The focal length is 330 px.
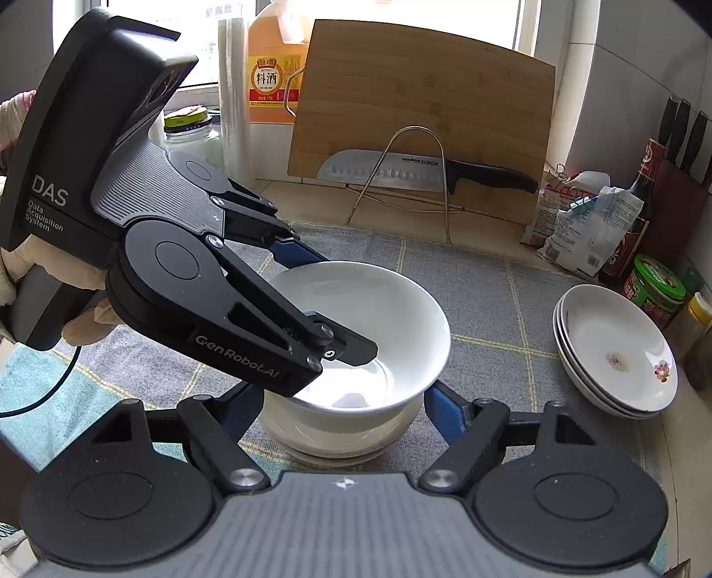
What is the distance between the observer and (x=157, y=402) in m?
0.236

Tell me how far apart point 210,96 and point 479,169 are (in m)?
0.548

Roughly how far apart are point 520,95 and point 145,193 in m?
0.450

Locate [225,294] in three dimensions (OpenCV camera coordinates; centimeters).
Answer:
(-3.8, -0.3, 10.3)

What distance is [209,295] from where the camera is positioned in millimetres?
97

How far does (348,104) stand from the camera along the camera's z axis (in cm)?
38.2

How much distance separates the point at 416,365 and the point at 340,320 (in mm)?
56

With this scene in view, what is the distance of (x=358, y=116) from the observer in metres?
0.385

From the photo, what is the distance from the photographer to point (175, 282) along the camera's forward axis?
90mm

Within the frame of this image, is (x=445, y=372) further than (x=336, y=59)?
No

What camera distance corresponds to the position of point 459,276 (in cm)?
37.8

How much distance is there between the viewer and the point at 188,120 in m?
0.398

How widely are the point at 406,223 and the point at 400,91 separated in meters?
0.187

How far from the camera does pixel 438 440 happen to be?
0.760ft

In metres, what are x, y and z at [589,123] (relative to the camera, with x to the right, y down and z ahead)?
(0.376, -0.277, 0.346)

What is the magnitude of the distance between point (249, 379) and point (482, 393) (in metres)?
0.225

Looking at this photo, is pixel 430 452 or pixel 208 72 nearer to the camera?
pixel 430 452

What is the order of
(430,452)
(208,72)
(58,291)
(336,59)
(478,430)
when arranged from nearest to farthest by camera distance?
(478,430) → (58,291) → (430,452) → (336,59) → (208,72)

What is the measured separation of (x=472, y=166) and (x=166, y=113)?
25.53 inches

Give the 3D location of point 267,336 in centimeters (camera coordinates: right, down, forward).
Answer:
(-2.6, 1.1, 10.9)

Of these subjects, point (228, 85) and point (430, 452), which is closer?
point (430, 452)

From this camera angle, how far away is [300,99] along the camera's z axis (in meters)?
0.389

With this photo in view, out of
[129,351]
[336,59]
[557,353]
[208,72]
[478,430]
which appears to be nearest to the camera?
[478,430]
